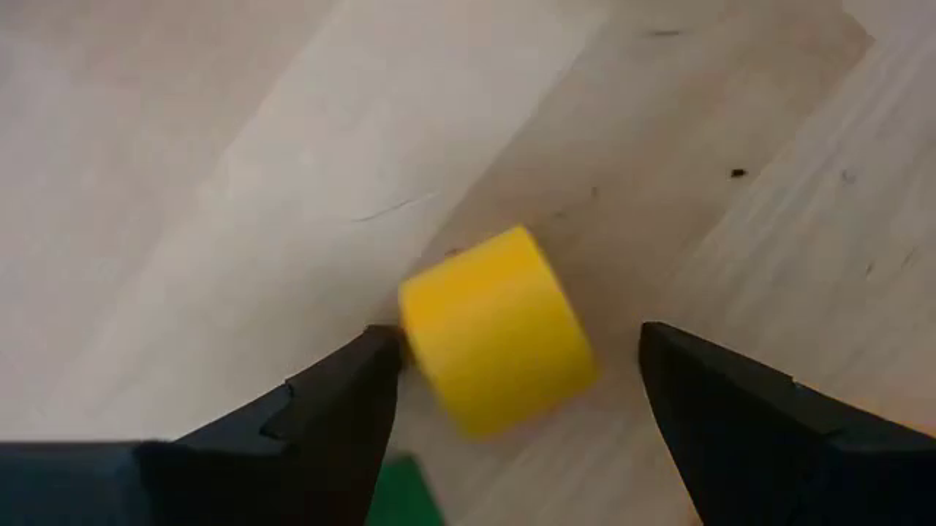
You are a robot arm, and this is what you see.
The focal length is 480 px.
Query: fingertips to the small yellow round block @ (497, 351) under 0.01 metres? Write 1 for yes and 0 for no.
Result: 0
